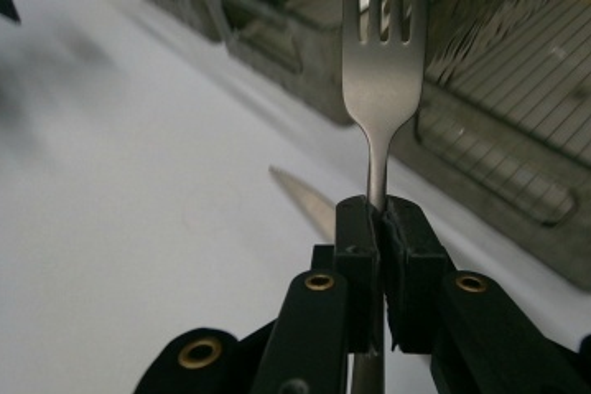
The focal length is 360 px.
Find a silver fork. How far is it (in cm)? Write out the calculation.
Location: (381, 61)
Opposite edges: (346, 106), (417, 106)
Span in the image = 417 - 346 = 71 px
Real span ≈ 2.0 cm
Distance from the camera = focal length * real span / span in the image = 360 * 2.0 / 71 = 10.1 cm
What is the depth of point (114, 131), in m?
0.278
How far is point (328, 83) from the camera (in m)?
0.222
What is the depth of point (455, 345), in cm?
6.7
